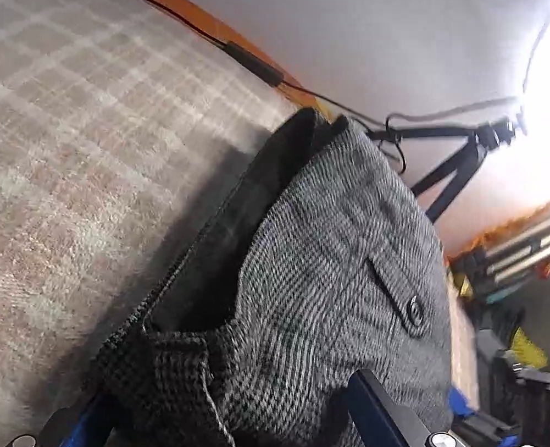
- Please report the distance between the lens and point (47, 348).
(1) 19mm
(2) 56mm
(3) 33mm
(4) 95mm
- 4
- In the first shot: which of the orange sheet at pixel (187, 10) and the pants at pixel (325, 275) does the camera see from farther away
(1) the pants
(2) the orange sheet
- 2
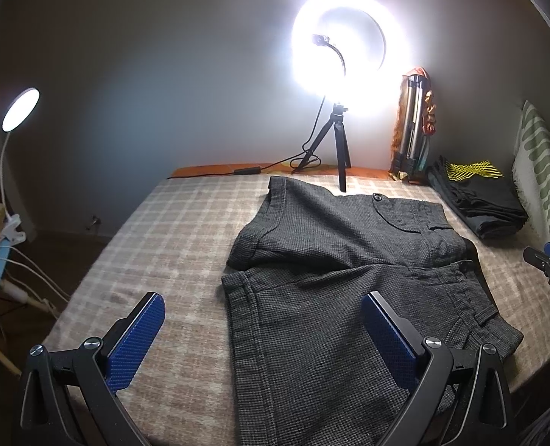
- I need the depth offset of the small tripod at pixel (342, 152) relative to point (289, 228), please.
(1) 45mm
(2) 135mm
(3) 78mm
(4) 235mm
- 2
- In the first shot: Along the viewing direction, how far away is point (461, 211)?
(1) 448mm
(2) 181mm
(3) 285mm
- 1
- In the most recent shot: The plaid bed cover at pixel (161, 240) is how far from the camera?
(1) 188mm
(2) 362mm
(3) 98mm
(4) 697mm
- 2
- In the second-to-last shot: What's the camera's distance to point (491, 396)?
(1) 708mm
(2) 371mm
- 2
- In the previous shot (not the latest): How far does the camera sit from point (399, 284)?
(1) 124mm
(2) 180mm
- 2
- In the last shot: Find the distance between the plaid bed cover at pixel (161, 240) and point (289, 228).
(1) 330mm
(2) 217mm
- 2
